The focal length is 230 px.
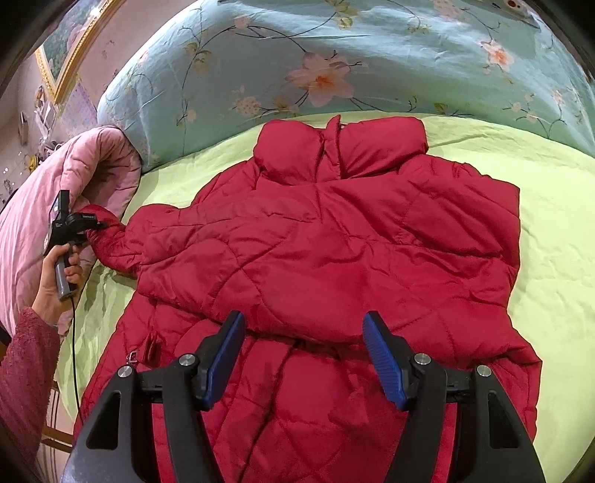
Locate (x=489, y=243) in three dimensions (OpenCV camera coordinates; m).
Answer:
(0.156, -0.008, 0.142)

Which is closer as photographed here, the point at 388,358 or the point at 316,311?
the point at 388,358

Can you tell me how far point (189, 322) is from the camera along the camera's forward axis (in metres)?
0.216

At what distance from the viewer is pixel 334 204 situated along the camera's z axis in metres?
0.213

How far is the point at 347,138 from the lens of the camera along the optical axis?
27.3 cm

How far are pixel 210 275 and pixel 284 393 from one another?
4.80 inches

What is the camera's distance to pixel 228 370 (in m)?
0.082

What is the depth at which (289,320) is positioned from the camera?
0.162 m

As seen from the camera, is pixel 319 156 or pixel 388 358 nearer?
pixel 388 358

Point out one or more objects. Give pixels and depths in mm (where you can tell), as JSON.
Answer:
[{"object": "green bed sheet", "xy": [550, 242]}, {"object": "red padded jacket", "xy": [335, 260], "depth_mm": 179}, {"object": "floral duvet", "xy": [335, 56]}]

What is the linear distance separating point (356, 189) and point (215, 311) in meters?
0.177

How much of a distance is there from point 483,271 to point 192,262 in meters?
0.272

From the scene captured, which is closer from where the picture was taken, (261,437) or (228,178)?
(261,437)

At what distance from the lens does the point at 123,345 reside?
0.725 ft

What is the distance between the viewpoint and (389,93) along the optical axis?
0.283m

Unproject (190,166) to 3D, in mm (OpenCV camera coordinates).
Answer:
(-258, -204, 460)

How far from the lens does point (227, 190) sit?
1.017 ft

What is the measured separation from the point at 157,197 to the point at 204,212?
0.323 meters
